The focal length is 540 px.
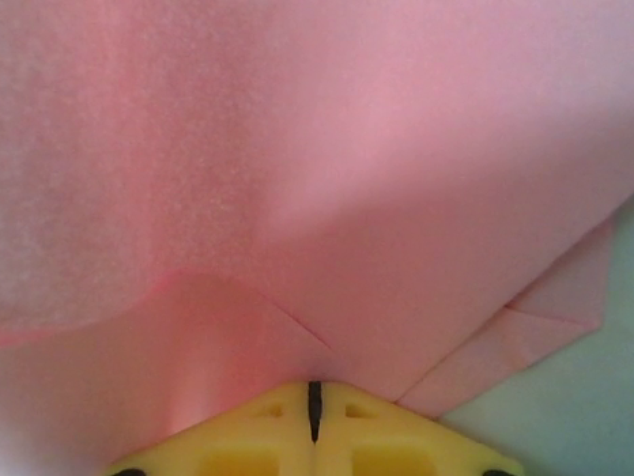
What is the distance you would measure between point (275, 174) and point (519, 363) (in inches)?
1.76

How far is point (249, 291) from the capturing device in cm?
9.3

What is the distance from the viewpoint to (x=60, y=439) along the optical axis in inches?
3.29

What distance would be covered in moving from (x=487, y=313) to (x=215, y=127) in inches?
1.89

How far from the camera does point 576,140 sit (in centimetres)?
6.5

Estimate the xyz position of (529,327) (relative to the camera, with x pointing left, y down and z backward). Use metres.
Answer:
(-0.028, 0.012, -0.071)

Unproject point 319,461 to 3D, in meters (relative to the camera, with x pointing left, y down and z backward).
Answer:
(0.000, 0.028, -0.068)

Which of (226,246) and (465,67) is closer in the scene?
(465,67)

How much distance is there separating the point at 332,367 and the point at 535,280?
37 mm

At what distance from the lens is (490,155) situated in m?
0.070

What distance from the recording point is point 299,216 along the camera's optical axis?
0.282ft

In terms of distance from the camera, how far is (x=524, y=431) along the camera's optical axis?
0.237 feet

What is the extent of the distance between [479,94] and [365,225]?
0.083ft

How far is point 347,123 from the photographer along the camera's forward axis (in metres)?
0.078

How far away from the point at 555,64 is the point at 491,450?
0.159ft

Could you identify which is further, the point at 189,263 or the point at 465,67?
the point at 189,263

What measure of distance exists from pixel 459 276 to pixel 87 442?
0.208 feet

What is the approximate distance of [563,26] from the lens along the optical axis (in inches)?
2.40

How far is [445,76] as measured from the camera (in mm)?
70

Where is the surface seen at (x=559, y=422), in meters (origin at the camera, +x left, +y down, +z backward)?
(-0.031, 0.023, -0.069)
